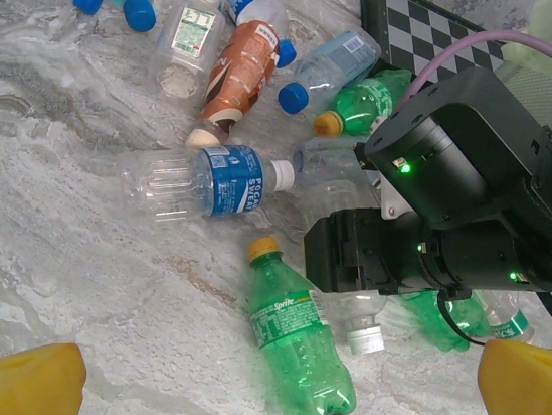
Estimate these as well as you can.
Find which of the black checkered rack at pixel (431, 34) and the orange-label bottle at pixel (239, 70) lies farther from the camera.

black checkered rack

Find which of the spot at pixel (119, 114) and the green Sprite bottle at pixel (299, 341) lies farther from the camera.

spot at pixel (119, 114)

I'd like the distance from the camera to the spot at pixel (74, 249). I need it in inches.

12.9

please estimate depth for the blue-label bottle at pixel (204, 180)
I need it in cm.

33.2

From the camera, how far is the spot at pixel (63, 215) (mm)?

334

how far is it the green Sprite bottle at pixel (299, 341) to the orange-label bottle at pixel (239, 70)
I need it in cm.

26.8

